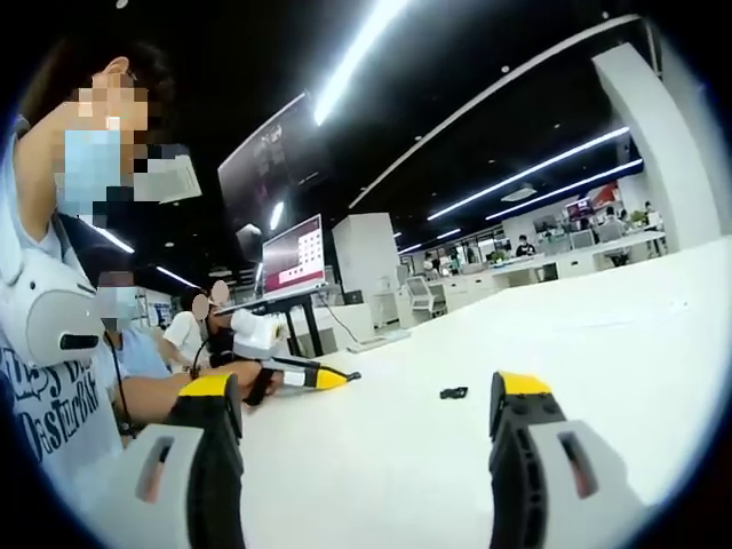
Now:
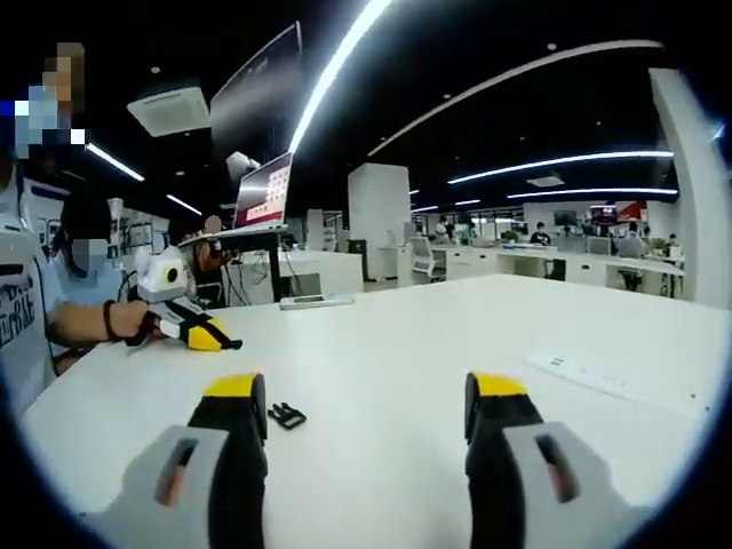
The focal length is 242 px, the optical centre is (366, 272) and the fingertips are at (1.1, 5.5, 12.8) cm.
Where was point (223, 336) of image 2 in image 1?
[342, 373]
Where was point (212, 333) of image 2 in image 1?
[334, 372]
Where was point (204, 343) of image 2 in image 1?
[331, 382]
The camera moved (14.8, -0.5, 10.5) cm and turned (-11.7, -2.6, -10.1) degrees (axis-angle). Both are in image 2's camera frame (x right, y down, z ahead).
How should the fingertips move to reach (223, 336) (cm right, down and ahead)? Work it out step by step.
Match in image 1: (342, 373)
Lens distortion: too large to triangulate
Estimated depth: about 28.1 cm
Right of the camera: about -19.5 cm
Down from the camera: about 8.8 cm
Offset = (right, down, depth) - fingertips = (-19.5, 8.8, 28.1) - (1.1, 5.5, 12.8) = (-20.6, 3.3, 15.3) cm
If I closed now, would that point be between the fingertips? no
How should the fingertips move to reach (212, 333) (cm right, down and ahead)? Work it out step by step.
Match in image 1: (334, 372)
Lens distortion: too large to triangulate
Estimated depth: about 27.2 cm
Right of the camera: about -20.9 cm
Down from the camera: about 8.3 cm
Offset = (right, down, depth) - fingertips = (-20.9, 8.3, 27.2) - (1.1, 5.5, 12.8) = (-22.0, 2.8, 14.4) cm
If I closed now, would that point be between the fingertips? no
